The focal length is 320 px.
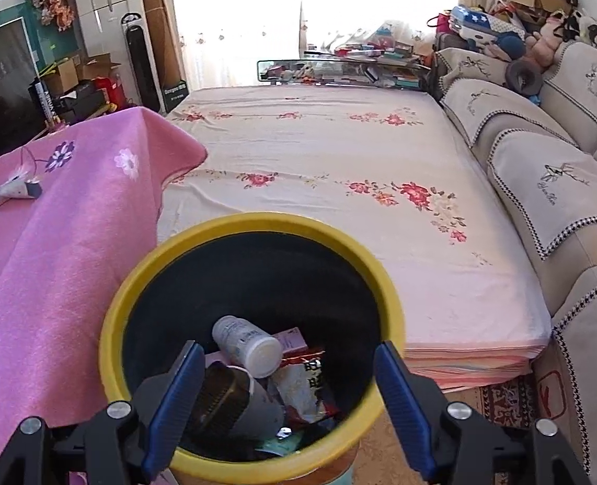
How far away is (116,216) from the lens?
0.891 ft

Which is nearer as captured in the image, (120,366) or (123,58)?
(120,366)

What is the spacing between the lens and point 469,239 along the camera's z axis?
3.058ft

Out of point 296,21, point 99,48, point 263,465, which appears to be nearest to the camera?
point 263,465

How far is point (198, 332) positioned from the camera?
13.10 inches

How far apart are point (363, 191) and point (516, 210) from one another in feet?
1.831

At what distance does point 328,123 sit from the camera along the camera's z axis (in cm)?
157.7

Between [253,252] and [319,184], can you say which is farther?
[319,184]

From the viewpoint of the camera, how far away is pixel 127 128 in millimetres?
348

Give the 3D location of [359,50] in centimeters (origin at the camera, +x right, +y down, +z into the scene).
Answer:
(46.8, -146.8, 210.1)

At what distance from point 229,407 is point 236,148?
1.311 meters

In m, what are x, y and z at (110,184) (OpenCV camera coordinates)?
(-0.188, -0.062, 0.281)

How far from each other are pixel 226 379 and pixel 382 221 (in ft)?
2.737

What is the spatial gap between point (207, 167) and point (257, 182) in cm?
26.5

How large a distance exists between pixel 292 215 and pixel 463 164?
1280 mm

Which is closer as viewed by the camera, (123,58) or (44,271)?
(44,271)

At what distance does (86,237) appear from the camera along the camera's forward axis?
230mm

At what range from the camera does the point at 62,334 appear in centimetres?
17.1

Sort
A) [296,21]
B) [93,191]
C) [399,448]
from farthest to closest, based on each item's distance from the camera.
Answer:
[296,21]
[399,448]
[93,191]

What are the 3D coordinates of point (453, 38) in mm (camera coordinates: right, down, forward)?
(1013, -1353, 1608)

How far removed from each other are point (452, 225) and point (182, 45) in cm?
257.3

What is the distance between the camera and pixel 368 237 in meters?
0.947

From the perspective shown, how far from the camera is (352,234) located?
3.141 ft
